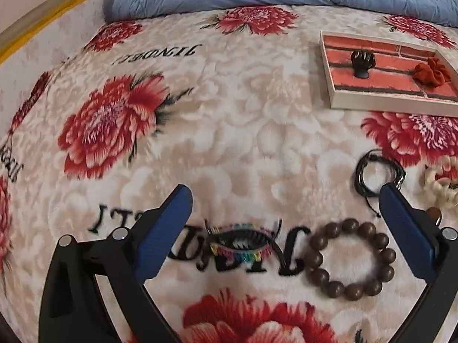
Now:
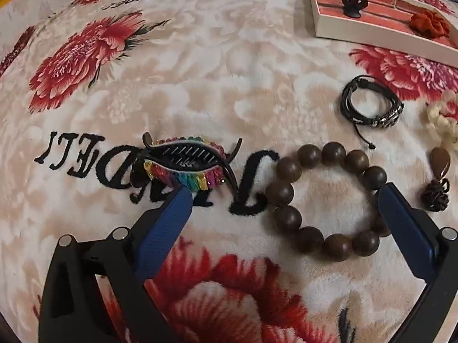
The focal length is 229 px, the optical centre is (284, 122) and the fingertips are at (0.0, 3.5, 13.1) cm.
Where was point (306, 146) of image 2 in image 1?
[330, 223]
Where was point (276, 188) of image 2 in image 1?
[311, 257]
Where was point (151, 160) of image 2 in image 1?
[216, 244]
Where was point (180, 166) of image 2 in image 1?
[240, 247]
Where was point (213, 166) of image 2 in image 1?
[264, 245]
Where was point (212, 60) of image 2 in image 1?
[245, 142]
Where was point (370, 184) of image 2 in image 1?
[376, 245]
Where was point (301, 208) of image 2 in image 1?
[328, 267]
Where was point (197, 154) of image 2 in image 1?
[251, 237]
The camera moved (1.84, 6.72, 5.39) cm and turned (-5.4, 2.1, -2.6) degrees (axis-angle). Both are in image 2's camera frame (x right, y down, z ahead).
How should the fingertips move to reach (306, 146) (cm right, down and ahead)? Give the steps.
Match in image 1: (330, 223)
Lens distortion: too large to triangulate
Estimated depth ≈ 17.0 cm
Right of the camera = (x − centre x) × depth / focal length = (306 − 284) × 17.0 / 229 = 1.6 cm
Down from the camera = (y − centre y) × depth / focal length = (146 − 122) × 17.0 / 229 = 1.8 cm
Offset = (right, down, depth) − fingertips = (1.6, 1.8, 17.0) − (0.0, 3.5, 13.1) = (1.6, -1.7, 3.9) cm
Between the fingers? no
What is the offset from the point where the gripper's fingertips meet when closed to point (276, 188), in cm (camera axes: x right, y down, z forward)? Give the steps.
Match in image 1: (311, 257)
Lens distortion: too large to triangulate
Estimated depth ≈ 14.6 cm
Right of the camera ≈ -0.5 cm
Down from the camera ≈ 4.4 cm
Offset = (right, down, depth) − fingertips = (-0.5, 4.4, 14.6) − (0.0, 3.5, 13.1) = (-0.5, 0.9, 1.5) cm
Between the fingers? maybe
